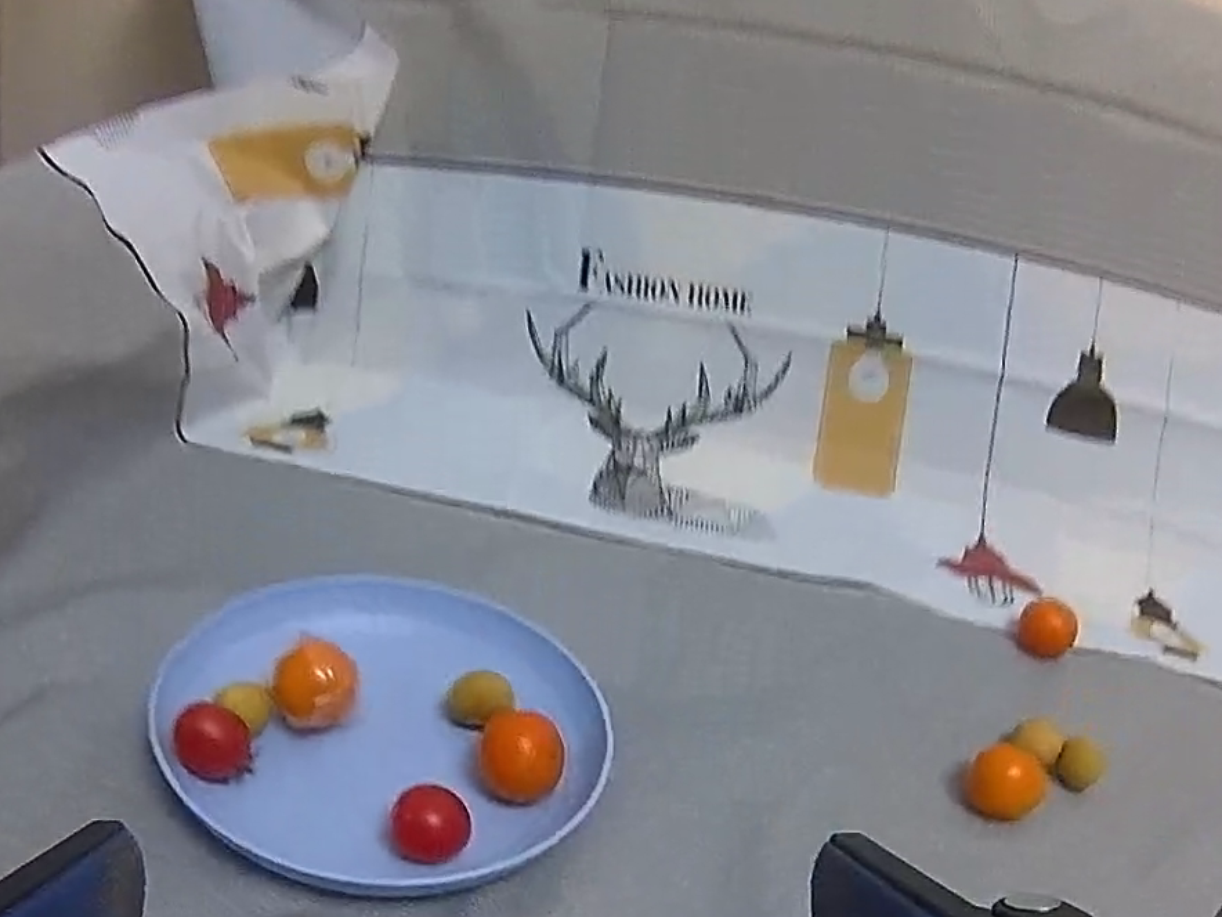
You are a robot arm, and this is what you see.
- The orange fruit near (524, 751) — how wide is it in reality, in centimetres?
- Roughly 3.5 cm.
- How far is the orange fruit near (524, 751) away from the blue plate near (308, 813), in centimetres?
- About 9.1 cm apart.
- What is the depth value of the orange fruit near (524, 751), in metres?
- That's 0.415 m.
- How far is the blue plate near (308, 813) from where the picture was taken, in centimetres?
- It's 40.9 cm away.
